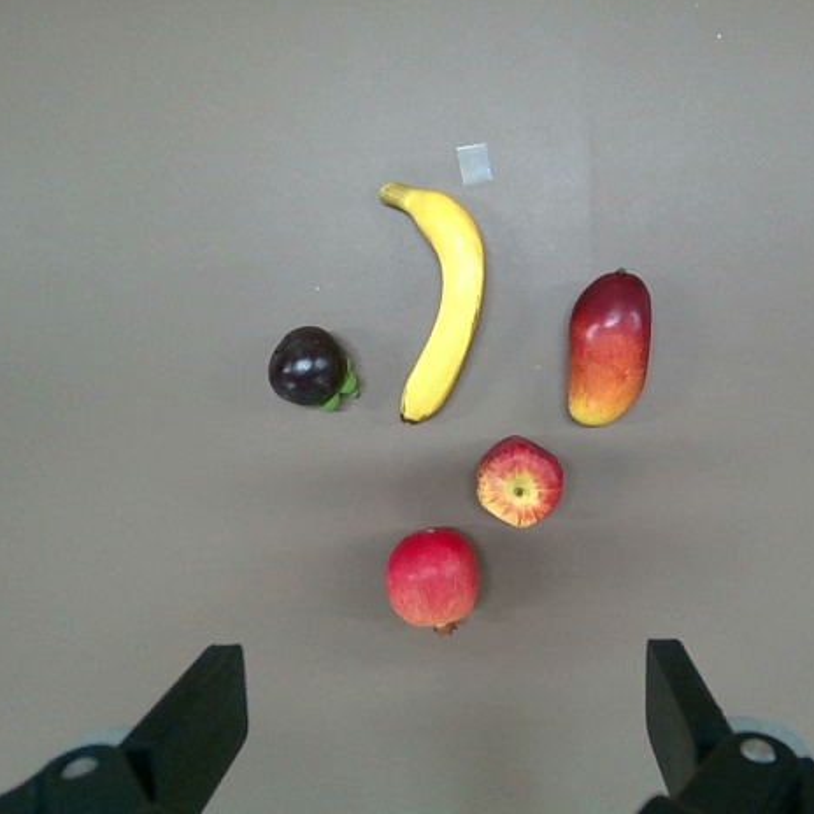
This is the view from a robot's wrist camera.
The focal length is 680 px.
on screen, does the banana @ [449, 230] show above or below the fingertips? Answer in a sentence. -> The banana @ [449, 230] appears above the fingertips in the image.
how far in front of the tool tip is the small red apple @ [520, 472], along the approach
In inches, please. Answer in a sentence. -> Ignoring sideways offset, the small red apple @ [520, 472] is ahead of the fingertips along the gripper's axis by 14.0 in.
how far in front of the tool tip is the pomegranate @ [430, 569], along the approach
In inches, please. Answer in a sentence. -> Ignoring sideways offset, the pomegranate @ [430, 569] is ahead of the fingertips along the gripper's axis by 14.3 in.
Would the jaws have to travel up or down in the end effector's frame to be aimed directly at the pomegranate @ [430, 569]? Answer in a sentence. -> In the gripper's frame, the vertical direction toward the pomegranate @ [430, 569] is down.
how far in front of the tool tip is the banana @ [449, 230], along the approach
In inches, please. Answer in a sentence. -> Ignoring sideways offset, the banana @ [449, 230] is ahead of the fingertips along the gripper's axis by 14.5 in.
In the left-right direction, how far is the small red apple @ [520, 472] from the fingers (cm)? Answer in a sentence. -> The left/right gap between the gripper fingers and the small red apple @ [520, 472] measures 3.0 cm right.
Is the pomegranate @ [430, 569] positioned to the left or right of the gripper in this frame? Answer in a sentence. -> Measured against the claw, the pomegranate @ [430, 569] lies left.
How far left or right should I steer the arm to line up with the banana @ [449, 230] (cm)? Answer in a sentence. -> The TCP must translate sideways to align with the banana @ [449, 230], by 2.3 cm left.
